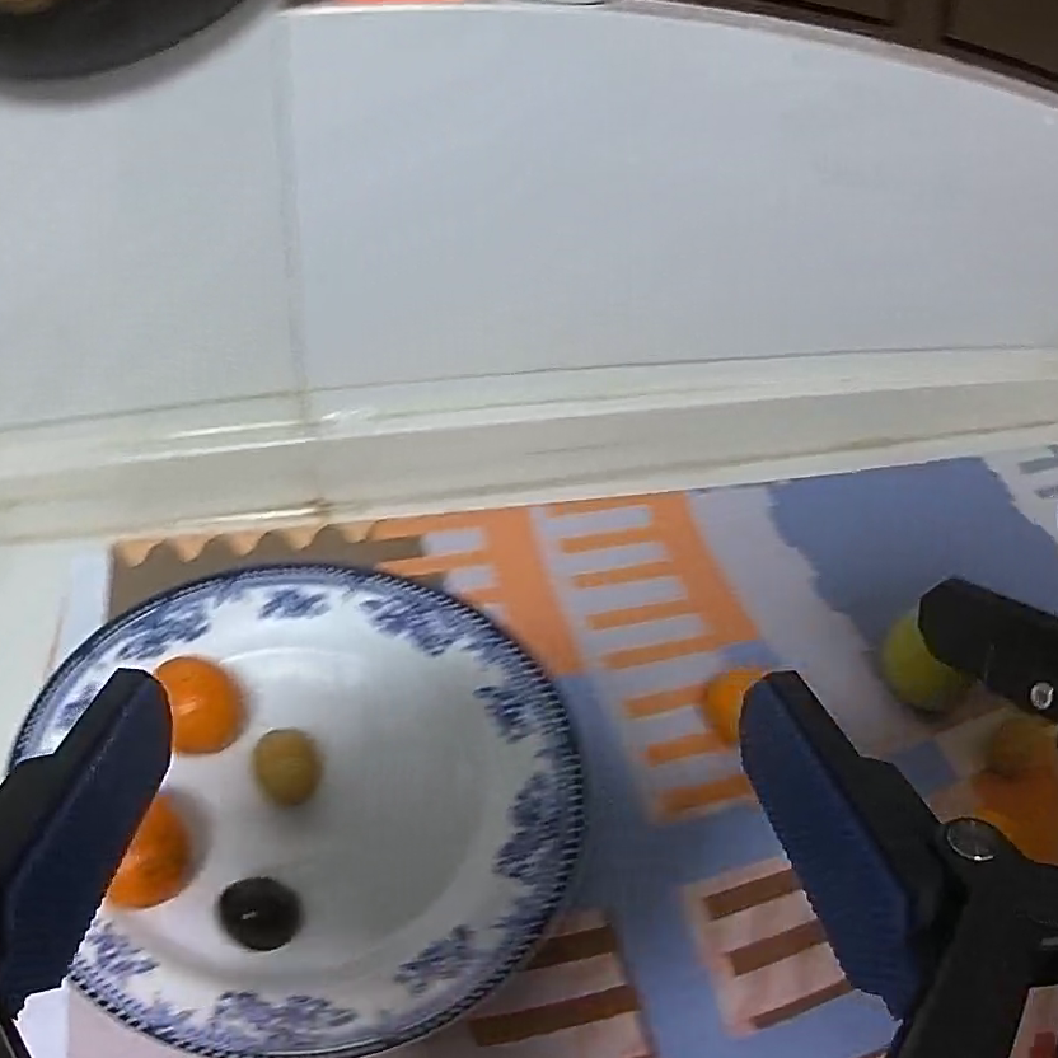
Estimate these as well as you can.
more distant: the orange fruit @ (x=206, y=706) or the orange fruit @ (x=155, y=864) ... the orange fruit @ (x=206, y=706)
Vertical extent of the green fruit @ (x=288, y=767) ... 0.022 m
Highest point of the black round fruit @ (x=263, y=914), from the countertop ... 0.023 m
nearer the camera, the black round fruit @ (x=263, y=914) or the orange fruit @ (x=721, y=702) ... the black round fruit
